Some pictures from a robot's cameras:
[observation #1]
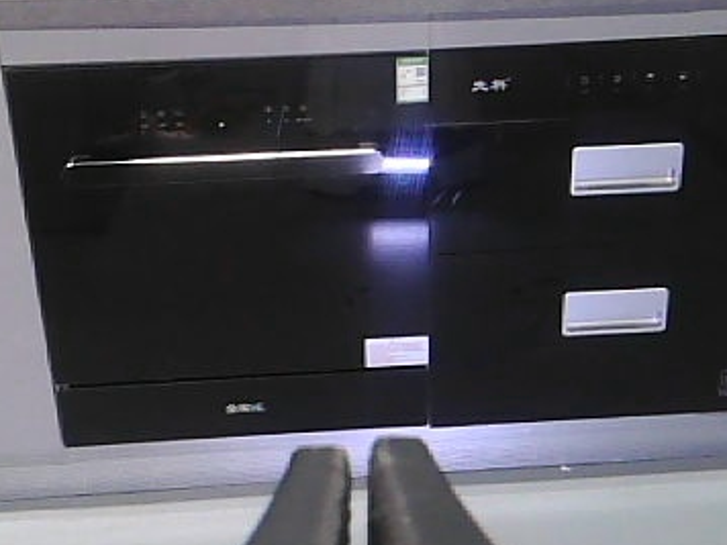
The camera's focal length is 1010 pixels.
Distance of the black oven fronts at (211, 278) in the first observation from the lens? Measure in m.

1.49 m or so.

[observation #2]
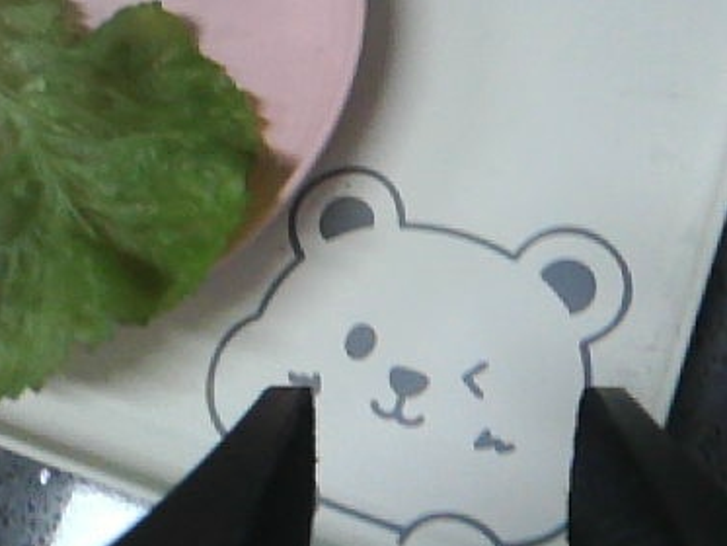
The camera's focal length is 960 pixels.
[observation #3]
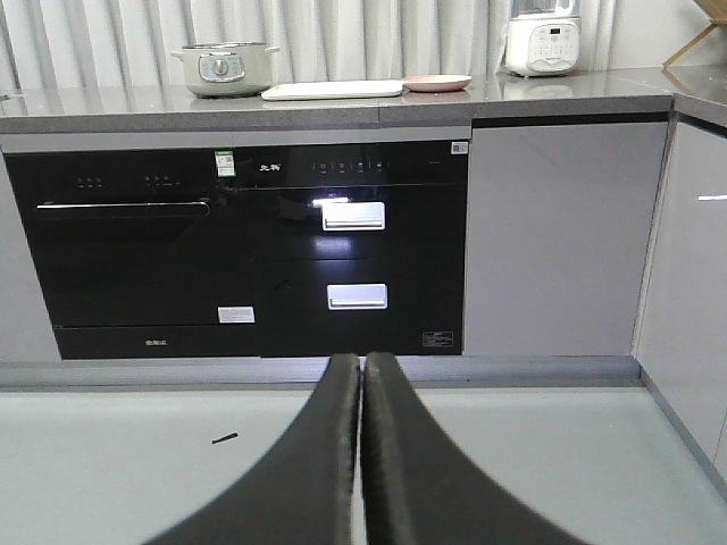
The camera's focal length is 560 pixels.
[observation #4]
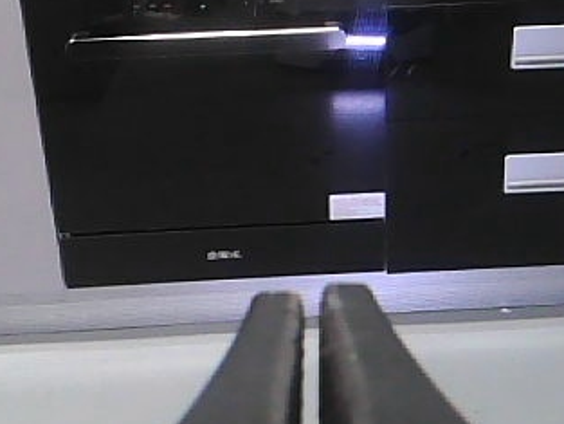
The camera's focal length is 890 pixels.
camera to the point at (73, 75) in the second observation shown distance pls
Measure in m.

Close to 0.30 m.

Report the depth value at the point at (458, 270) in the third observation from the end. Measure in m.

Roughly 0.28 m.

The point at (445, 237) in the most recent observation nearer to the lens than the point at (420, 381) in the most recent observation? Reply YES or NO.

NO

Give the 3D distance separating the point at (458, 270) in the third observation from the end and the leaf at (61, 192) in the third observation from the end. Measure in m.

approx 0.11 m

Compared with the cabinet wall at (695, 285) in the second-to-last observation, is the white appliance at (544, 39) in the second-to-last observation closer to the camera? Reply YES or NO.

NO

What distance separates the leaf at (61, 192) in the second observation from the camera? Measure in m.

It's 0.28 m away.

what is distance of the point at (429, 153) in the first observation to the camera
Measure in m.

The point at (429, 153) in the first observation sits about 1.45 m away.

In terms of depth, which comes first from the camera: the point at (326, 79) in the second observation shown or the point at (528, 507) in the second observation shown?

The point at (528, 507) in the second observation shown is closer to the camera.

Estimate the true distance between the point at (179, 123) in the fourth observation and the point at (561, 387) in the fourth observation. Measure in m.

Approximately 0.78 m.

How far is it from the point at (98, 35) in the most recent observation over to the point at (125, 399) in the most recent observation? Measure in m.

0.61 m or so.

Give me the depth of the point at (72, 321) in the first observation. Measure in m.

Close to 1.50 m.

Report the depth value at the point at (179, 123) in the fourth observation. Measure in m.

Somewhere near 1.49 m.

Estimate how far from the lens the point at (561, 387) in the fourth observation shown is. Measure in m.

1.52 m or so.

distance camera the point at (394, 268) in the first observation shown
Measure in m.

Roughly 1.52 m from the viewpoint.

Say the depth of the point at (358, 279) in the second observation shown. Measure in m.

Somewhere near 0.29 m.

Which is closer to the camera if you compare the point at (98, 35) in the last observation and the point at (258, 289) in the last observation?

The point at (98, 35) in the last observation, I think.

